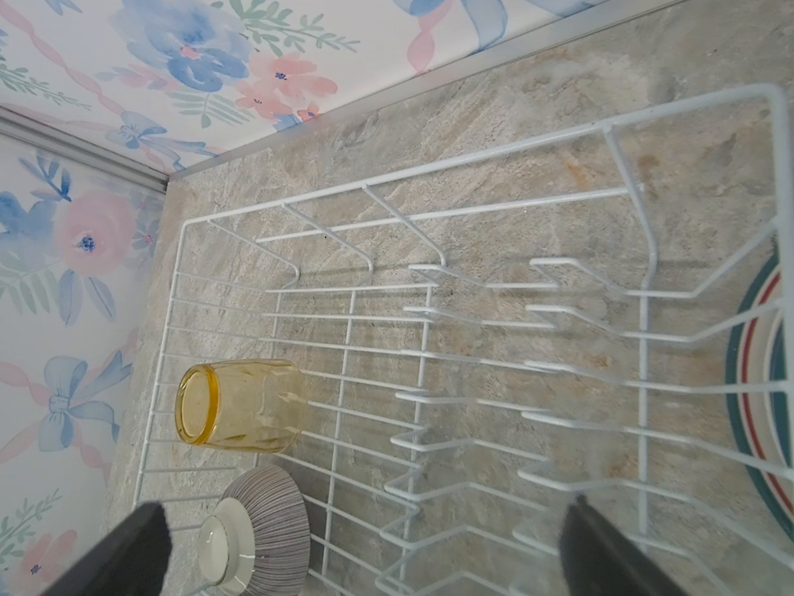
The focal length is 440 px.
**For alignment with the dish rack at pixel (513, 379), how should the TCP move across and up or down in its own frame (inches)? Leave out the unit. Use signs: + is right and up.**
4.3, -4.5

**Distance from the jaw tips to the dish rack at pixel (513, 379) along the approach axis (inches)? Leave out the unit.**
7.4

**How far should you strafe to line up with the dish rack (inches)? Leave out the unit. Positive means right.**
4.3

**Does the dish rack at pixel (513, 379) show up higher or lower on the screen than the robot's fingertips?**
higher

